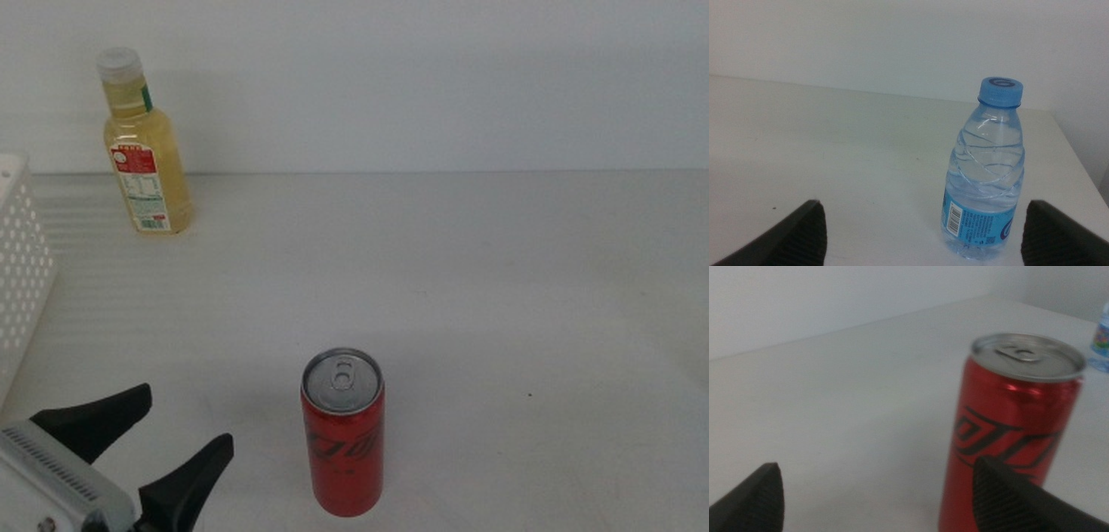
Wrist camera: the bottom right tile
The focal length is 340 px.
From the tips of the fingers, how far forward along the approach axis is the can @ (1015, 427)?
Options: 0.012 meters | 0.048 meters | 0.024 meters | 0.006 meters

0.048 meters

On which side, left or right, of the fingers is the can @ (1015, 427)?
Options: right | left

right

